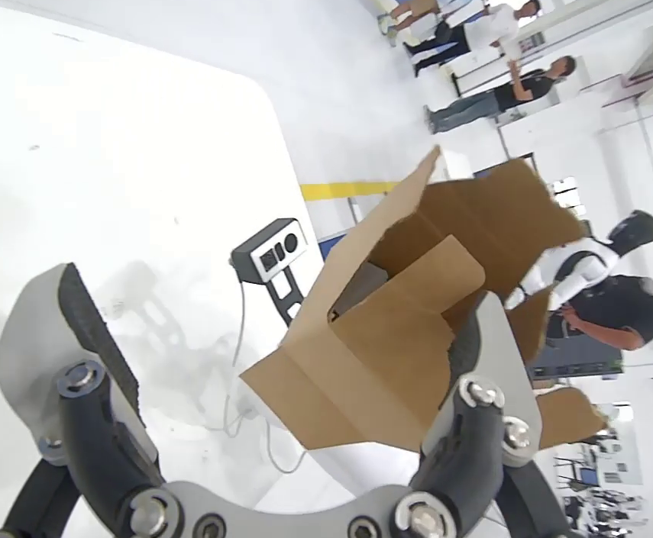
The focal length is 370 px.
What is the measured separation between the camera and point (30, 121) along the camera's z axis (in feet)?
1.006

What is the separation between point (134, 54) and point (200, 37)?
1471 millimetres

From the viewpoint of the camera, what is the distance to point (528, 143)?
6496 mm

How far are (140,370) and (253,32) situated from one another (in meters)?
2.201

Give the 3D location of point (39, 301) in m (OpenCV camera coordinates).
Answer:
(-0.068, 0.008, 0.077)

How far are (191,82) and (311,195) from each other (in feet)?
5.271

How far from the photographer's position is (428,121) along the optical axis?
4853 mm

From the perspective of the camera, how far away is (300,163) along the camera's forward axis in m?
2.086

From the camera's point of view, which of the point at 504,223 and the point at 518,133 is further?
the point at 518,133

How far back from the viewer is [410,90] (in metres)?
4.619

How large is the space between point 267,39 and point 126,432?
2482mm

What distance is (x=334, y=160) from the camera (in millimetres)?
2449

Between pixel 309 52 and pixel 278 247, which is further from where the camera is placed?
pixel 309 52

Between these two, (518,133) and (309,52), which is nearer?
(309,52)

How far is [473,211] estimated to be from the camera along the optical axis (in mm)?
158

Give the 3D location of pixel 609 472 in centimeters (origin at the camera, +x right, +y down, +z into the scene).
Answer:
(405.1, 290.1, 531.0)

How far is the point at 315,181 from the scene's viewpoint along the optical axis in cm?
216.5
